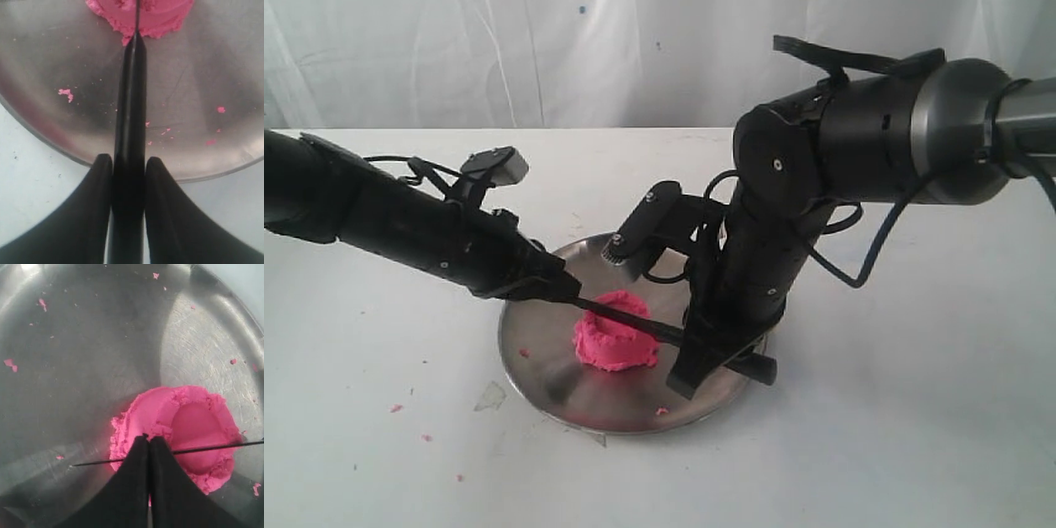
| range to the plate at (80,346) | 17.9 cm |
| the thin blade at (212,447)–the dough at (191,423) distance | 2.0 cm |
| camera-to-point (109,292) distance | 19.8 cm |
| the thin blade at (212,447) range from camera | 16.0 cm |
